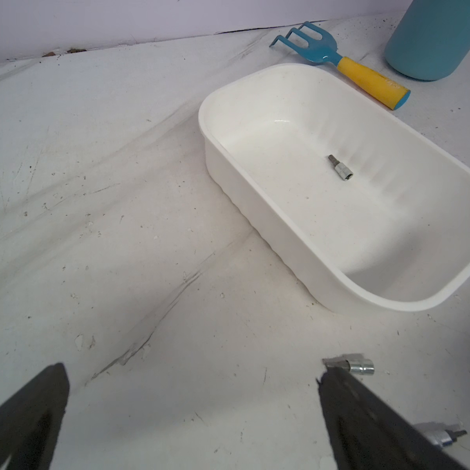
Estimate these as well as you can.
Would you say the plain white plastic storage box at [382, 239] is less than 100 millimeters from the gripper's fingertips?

nope

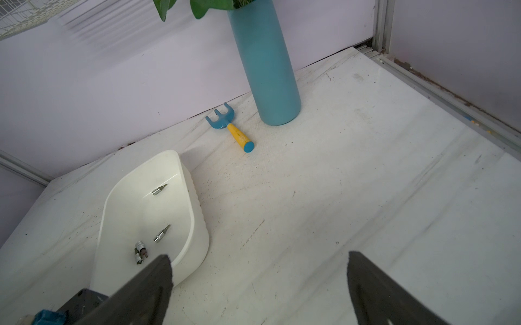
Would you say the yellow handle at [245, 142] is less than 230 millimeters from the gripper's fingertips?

nope

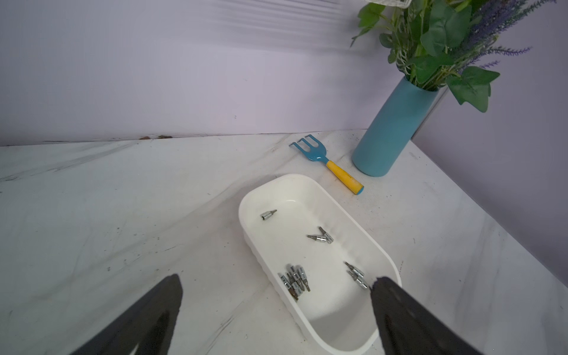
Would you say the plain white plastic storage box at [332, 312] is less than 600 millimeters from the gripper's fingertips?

yep

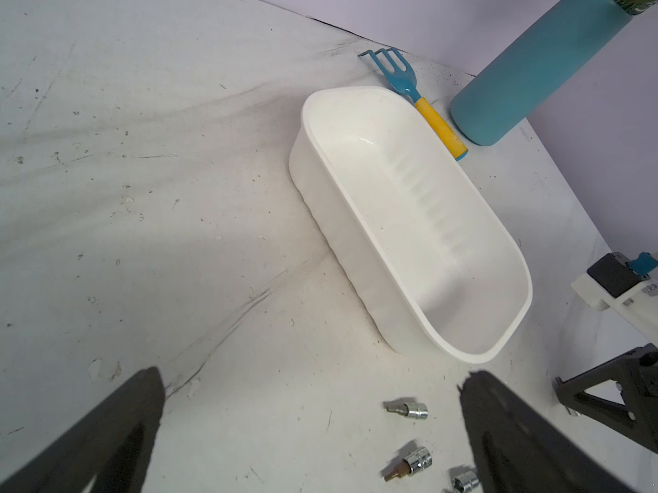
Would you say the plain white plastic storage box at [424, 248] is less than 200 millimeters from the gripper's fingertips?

nope

